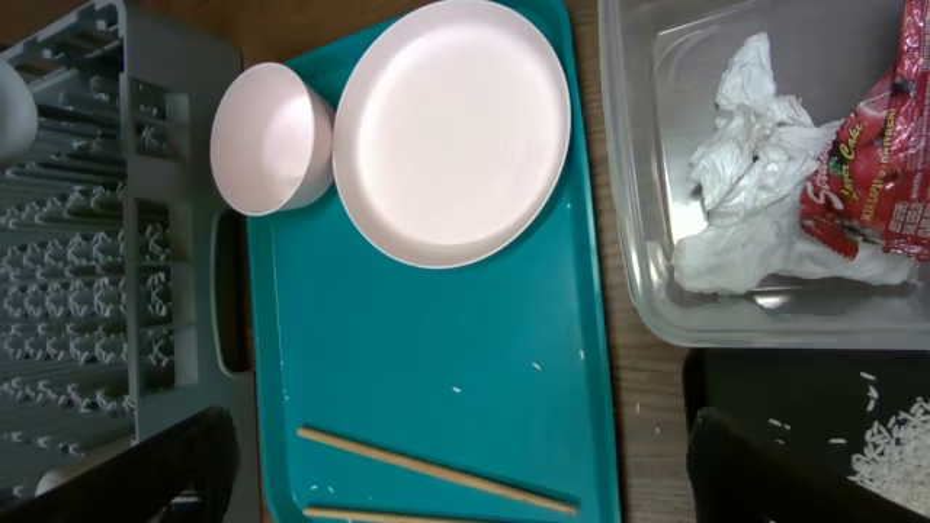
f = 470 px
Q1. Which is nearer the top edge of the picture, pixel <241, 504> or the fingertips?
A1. The fingertips

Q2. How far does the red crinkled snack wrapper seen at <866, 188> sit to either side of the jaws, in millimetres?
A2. 176 millimetres to the right

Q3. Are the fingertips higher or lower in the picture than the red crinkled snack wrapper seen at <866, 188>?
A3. Lower

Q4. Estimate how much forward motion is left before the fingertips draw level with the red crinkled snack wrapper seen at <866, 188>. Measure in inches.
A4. Roughly 5.0 inches

